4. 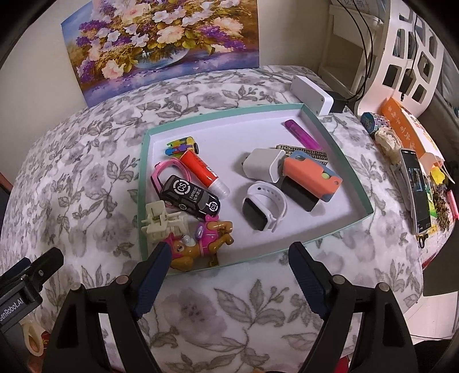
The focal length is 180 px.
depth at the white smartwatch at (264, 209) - 179 mm
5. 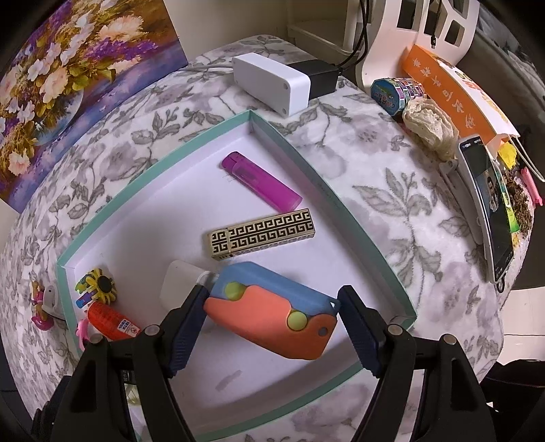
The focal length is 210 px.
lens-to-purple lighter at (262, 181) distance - 171 mm
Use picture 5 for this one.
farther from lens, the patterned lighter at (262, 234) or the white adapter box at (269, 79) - the white adapter box
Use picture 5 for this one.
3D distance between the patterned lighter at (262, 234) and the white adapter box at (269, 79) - 166 mm
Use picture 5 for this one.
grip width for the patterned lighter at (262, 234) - 22 mm
